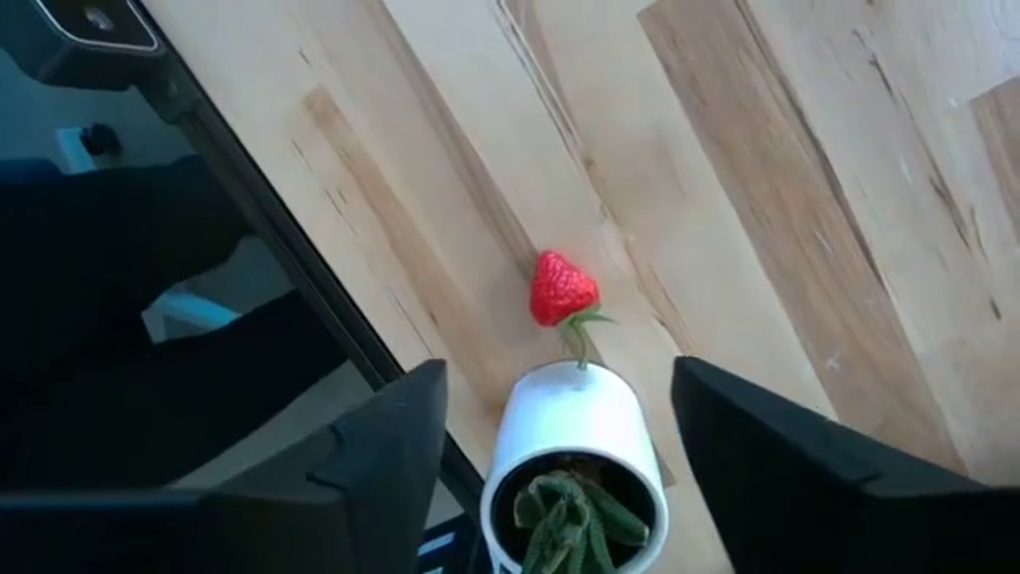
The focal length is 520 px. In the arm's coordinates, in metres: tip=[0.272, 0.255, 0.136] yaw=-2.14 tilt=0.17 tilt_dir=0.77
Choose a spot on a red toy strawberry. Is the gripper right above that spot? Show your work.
Red toy strawberry: at (564, 289)
Going straight down, the gripper lands at: (594, 231)
Error right in the image ≈ -0.011 m
Error up in the image ≈ -0.021 m
Image right, in the arm's axes = (cos(yaw), sin(yaw)) = (cos(-2.14), sin(-2.14)) = (-0.539, -0.842)
Image up, in the arm's axes = (-sin(yaw), cos(yaw)) = (0.842, -0.539)
Move = error right · image right + error up · image up = -0.011 · (-0.539, -0.842) + (-0.021) · (0.842, -0.539) = (-0.012, 0.021) m
New position = tip + move = (0.272, 0.255) + (-0.012, 0.021) = (0.260, 0.276) m
Distance to move = √((-0.012)² + 0.021²) = 0.024 m
Lined up (within 0.02 m)? 0.024 ≥ 0.02, so no
